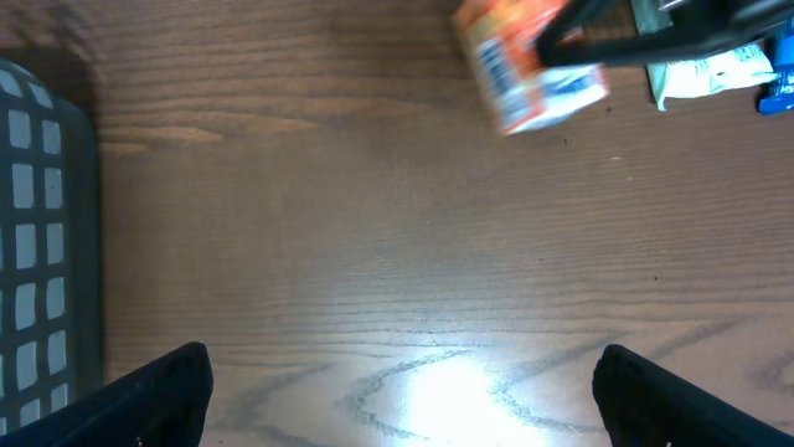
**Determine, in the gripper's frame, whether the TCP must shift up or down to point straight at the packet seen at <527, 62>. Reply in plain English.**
For pointing at the packet seen at <527, 62>, the required vertical shift in the tool frame is up.

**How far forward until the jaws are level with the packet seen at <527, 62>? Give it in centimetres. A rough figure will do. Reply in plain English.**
Ignoring sideways offset, the packet seen at <527, 62> is ahead of the fingertips along the gripper's axis by 16 centimetres.

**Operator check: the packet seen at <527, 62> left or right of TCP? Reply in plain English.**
Horizontally, the packet seen at <527, 62> is offset from the gripper to the right.

